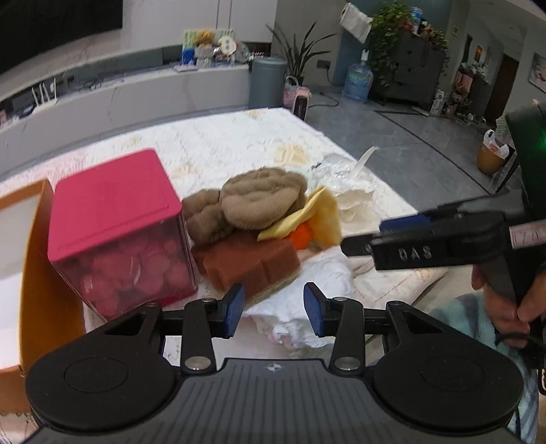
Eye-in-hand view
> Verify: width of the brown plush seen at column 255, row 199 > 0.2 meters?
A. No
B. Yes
A
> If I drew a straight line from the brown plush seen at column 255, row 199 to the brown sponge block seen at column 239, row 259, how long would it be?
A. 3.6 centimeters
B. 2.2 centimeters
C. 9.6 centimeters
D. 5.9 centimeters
D
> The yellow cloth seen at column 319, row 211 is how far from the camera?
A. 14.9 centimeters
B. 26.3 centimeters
B
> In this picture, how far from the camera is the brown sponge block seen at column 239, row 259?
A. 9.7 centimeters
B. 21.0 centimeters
B
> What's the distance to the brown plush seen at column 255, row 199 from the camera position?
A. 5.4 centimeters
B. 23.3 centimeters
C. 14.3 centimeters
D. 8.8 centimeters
B
